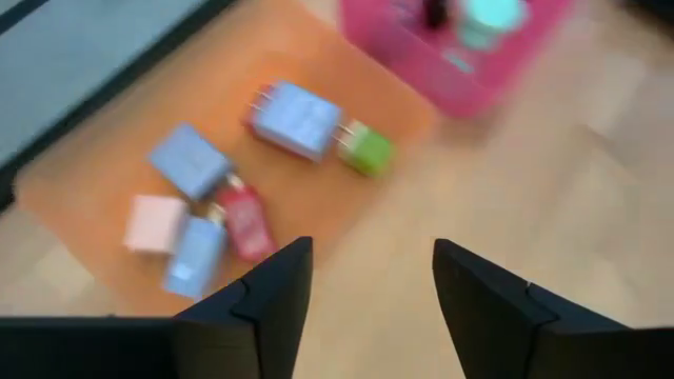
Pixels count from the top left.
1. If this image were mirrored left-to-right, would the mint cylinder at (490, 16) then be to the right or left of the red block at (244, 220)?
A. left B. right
A
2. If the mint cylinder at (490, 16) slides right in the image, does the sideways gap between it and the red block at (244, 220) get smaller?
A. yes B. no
B
